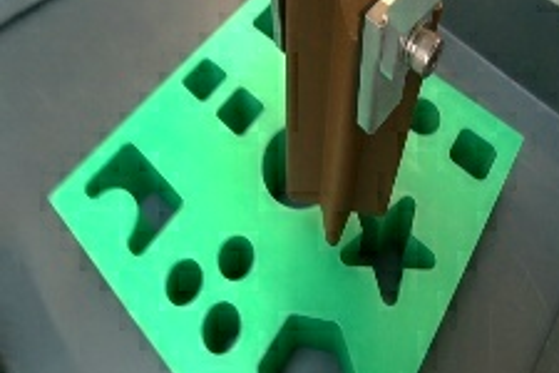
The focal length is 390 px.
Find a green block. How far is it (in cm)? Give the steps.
Position in the image: (185, 212)
Edge pixels: (94, 149), (438, 321)
Size in the image = sqrt((438 - 94)^2 + (321 - 149)^2) = 385 px
Physical size: about 24.1 cm
Depth = focal length * physical size / size in the image = 390 * 24.1 / 385 = 24.4 cm
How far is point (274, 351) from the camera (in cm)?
22.2
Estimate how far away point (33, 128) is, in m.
0.343
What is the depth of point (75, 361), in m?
0.255
